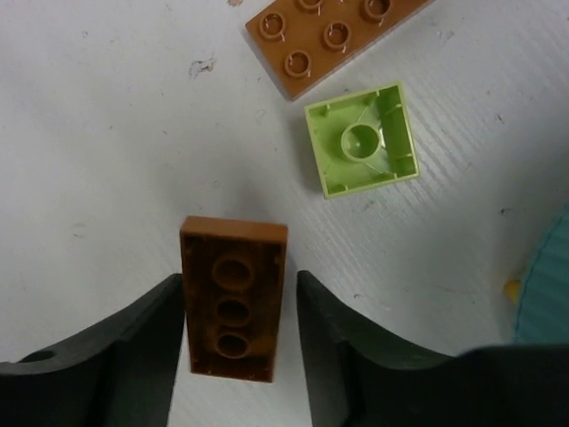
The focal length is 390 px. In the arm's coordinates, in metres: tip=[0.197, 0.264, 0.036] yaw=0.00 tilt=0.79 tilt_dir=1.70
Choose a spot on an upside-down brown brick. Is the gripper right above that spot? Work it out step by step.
Upside-down brown brick: pixel (234, 298)
Spot straight below the gripper: (241, 280)
Offset right in the picture ≈ 0.002 m
Offset up in the picture ≈ 0.000 m
Picture right, in the arm's axes = (cos(yaw), sin(yaw)) = (cos(0.00), sin(0.00)) = (1.000, 0.000)
Picture up, in the arm's axes = (-sin(yaw), cos(yaw)) = (0.000, 1.000)
Move = offset right · picture right + offset up · picture up = 0.002 · (1.000, 0.000) + 0.000 · (0.000, 1.000) = (0.002, 0.000) m
New position = tip + move = (0.197, 0.264) + (0.002, 0.000) = (0.199, 0.264) m
Length of the move = √(0.002² + 0.000²) = 0.002 m
Lined up (within 0.02 m)? 0.002 < 0.02, so yes
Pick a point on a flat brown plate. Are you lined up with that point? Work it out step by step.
Flat brown plate: pixel (337, 31)
Spot straight below the gripper: (241, 280)
Offset right in the picture ≈ 0.036 m
Offset up in the picture ≈ 0.089 m
Picture right, in the arm's axes = (cos(yaw), sin(yaw)) = (cos(0.00), sin(0.00)) = (1.000, 0.000)
Picture up, in the arm's axes = (-sin(yaw), cos(yaw)) = (0.000, 1.000)
Move = offset right · picture right + offset up · picture up = 0.036 · (1.000, 0.000) + 0.089 · (0.000, 1.000) = (0.036, 0.089) m
New position = tip + move = (0.197, 0.264) + (0.036, 0.089) = (0.233, 0.353) m
Length of the move = √(0.036² + 0.089²) = 0.096 m
Lined up (within 0.02 m)? 0.096 ≥ 0.02, so no
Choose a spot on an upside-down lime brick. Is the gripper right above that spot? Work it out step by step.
Upside-down lime brick: pixel (364, 138)
Spot straight below the gripper: (241, 280)
Offset right in the picture ≈ 0.044 m
Offset up in the picture ≈ 0.051 m
Picture right, in the arm's axes = (cos(yaw), sin(yaw)) = (cos(0.00), sin(0.00)) = (1.000, 0.000)
Picture up, in the arm's axes = (-sin(yaw), cos(yaw)) = (0.000, 1.000)
Move = offset right · picture right + offset up · picture up = 0.044 · (1.000, 0.000) + 0.051 · (0.000, 1.000) = (0.044, 0.051) m
New position = tip + move = (0.197, 0.264) + (0.044, 0.051) = (0.241, 0.315) m
Length of the move = √(0.044² + 0.051²) = 0.067 m
Lined up (within 0.02 m)? 0.067 ≥ 0.02, so no
